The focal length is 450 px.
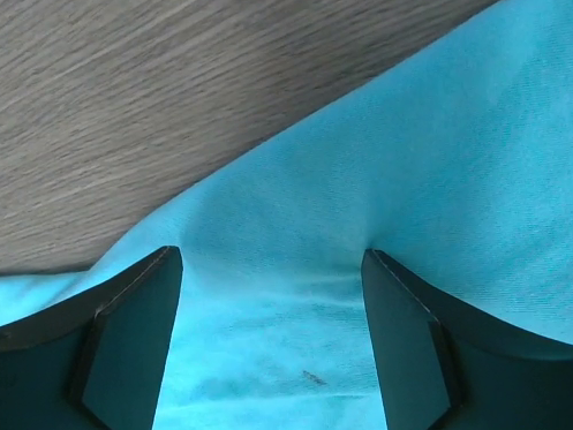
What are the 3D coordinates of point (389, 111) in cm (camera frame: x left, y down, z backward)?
(-3.0, -3.0, -13.1)

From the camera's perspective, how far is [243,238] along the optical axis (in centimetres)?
16.4

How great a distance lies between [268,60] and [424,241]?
0.245ft

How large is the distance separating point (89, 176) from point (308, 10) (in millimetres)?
112

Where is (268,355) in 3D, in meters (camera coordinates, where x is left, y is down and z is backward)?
(0.008, 0.057, -0.185)

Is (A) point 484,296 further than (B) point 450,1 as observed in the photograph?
Yes

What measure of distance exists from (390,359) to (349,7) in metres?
0.096

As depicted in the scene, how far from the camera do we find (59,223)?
20.2cm

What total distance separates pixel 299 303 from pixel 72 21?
0.431ft

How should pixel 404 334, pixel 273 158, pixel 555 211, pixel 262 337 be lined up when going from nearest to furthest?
pixel 404 334 → pixel 555 211 → pixel 273 158 → pixel 262 337

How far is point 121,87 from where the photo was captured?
0.161 metres

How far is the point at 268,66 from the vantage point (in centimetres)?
13.9

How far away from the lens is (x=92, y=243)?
0.199 m

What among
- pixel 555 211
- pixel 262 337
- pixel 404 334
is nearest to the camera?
pixel 404 334

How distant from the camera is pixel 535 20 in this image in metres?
0.110

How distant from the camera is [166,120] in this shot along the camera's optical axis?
0.160 metres

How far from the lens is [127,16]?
14.9 centimetres

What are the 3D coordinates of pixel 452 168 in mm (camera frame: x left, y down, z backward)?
(-48, -13, -131)

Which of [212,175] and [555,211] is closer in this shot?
[555,211]

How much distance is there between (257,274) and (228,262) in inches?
0.47

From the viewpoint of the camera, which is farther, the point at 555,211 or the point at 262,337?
the point at 262,337

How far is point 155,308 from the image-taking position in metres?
0.121

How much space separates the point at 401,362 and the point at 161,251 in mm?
76
